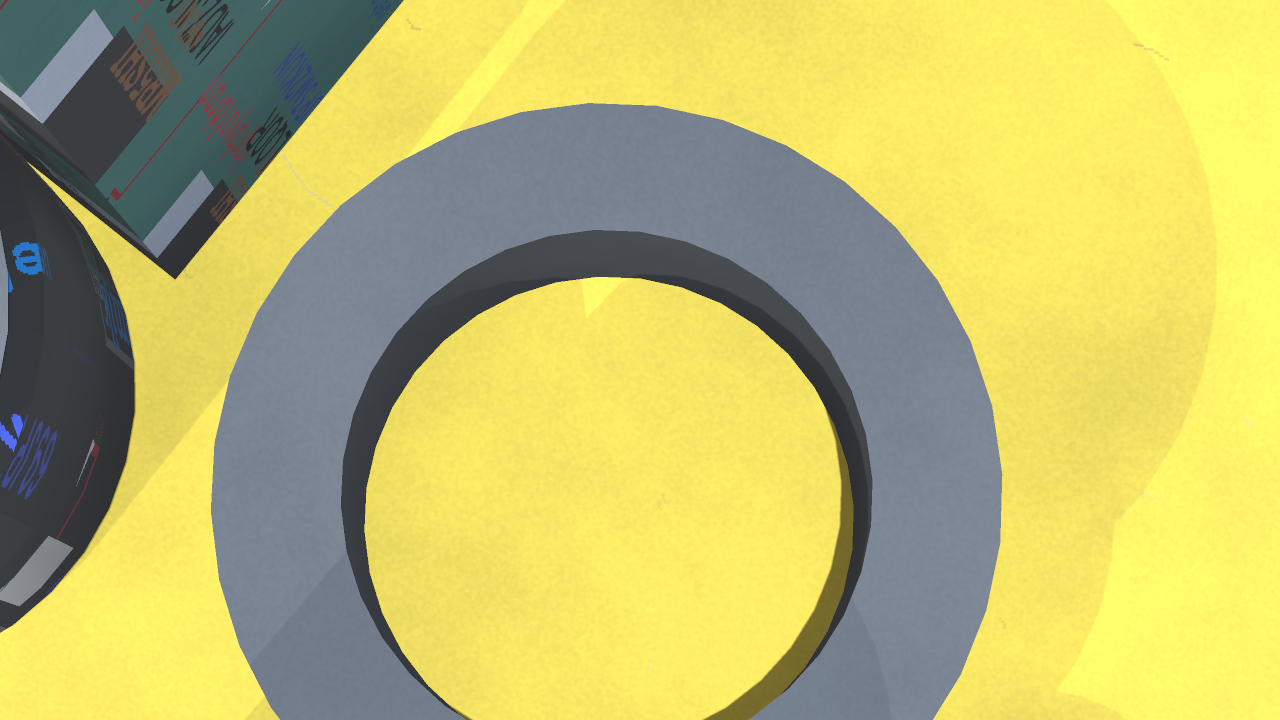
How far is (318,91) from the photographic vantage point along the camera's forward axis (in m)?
0.596

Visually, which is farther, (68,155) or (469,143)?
(469,143)

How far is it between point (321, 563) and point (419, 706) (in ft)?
0.081

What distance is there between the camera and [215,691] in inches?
23.34

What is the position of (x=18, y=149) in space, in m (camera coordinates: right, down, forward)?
(-0.095, -0.032, 0.584)

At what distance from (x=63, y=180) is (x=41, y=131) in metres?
0.084

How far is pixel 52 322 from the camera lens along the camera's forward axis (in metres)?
0.509

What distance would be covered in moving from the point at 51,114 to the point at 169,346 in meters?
0.136

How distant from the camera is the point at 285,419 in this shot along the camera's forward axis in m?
0.550

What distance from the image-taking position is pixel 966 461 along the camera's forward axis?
549 mm

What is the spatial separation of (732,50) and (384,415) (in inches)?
3.14

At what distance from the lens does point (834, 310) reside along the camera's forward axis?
552mm

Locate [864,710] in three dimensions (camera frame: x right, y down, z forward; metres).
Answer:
(0.032, 0.050, 0.545)

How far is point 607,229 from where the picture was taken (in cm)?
55.3

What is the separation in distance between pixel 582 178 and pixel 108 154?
0.078 m

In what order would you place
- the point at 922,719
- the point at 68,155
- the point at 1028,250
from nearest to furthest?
1. the point at 68,155
2. the point at 922,719
3. the point at 1028,250

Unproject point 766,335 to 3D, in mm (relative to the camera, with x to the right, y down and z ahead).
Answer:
(20, -4, 600)

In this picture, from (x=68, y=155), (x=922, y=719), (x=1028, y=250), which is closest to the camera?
(x=68, y=155)

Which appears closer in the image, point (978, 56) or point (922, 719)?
point (922, 719)

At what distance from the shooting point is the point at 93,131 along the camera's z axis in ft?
1.608

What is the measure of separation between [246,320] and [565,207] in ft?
0.231

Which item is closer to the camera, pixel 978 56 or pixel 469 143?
pixel 469 143

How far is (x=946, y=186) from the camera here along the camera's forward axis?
602 mm
